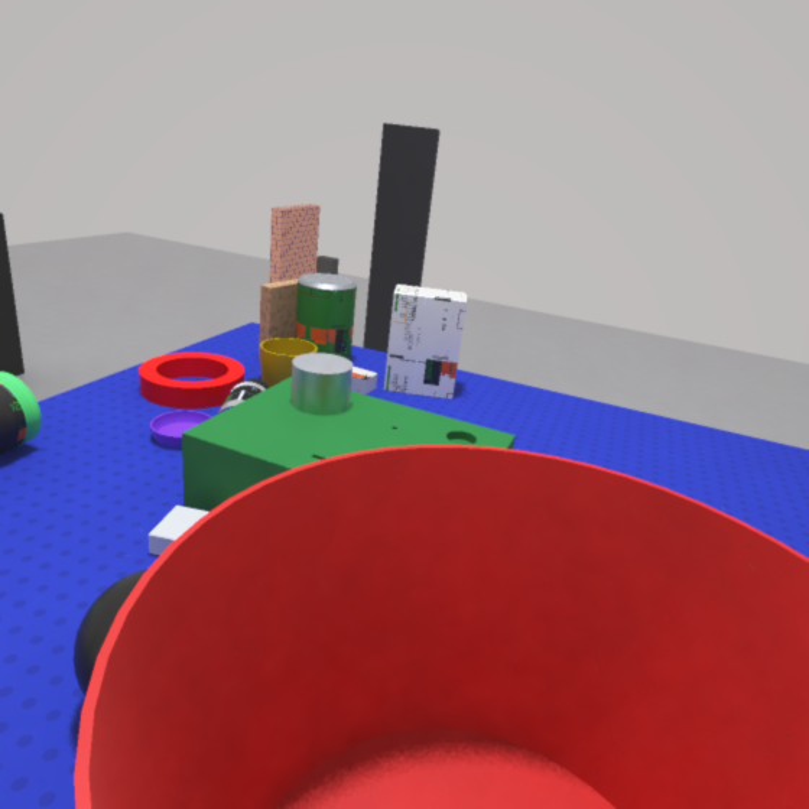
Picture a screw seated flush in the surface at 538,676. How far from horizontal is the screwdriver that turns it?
9°.
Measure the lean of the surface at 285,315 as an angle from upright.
0°.
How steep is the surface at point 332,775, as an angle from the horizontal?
0°.
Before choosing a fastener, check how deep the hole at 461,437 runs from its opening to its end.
0.008 meters.
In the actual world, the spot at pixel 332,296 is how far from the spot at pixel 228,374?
0.162 meters.
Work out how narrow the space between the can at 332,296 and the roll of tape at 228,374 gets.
0.094 meters.
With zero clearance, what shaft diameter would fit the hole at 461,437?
0.025 meters.
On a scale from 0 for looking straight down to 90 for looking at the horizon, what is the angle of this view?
67°.
